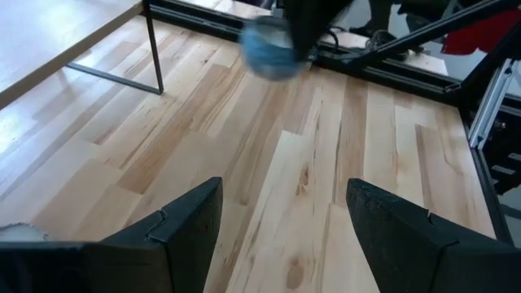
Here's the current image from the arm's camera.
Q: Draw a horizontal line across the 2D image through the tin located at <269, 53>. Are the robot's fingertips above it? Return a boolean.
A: false
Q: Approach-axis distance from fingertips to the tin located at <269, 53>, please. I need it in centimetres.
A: 13.0
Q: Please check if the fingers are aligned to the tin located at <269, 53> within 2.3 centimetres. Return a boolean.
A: false
